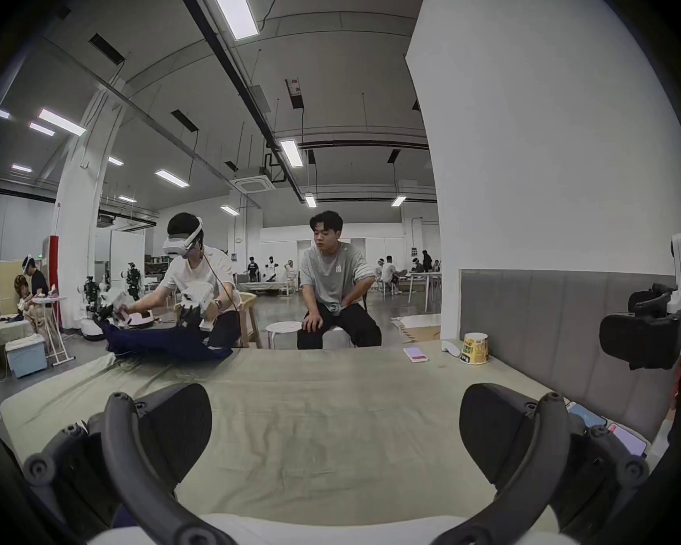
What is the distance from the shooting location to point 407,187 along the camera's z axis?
8252 mm

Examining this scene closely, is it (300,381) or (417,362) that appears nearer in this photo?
(300,381)

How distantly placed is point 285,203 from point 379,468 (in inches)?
345.87

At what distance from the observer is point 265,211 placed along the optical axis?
8186mm

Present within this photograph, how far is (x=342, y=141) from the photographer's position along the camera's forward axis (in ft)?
14.415

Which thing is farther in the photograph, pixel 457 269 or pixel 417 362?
pixel 457 269

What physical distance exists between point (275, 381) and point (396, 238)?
785.4 cm

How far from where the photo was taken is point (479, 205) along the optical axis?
3.263ft

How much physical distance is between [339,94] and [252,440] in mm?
6178

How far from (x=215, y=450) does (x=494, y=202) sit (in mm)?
1363

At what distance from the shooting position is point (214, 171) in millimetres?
5876

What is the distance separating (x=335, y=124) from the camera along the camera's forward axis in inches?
207.06

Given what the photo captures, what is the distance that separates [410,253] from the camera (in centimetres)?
791.7

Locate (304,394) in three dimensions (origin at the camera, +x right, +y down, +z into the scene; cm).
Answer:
(-11.1, 38.3, 61.8)

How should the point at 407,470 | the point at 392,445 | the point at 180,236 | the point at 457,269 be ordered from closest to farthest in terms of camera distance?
the point at 407,470
the point at 392,445
the point at 180,236
the point at 457,269

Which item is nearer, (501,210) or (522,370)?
(522,370)

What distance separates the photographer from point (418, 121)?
514.3 centimetres

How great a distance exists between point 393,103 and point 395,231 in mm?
4585

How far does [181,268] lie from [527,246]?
181.7cm

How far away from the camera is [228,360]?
2.819ft

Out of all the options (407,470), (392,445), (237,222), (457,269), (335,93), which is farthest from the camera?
(237,222)

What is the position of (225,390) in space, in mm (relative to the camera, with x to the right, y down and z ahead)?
(-384, 390, 600)

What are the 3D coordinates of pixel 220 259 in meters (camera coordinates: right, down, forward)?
(-0.775, -0.089, 1.295)
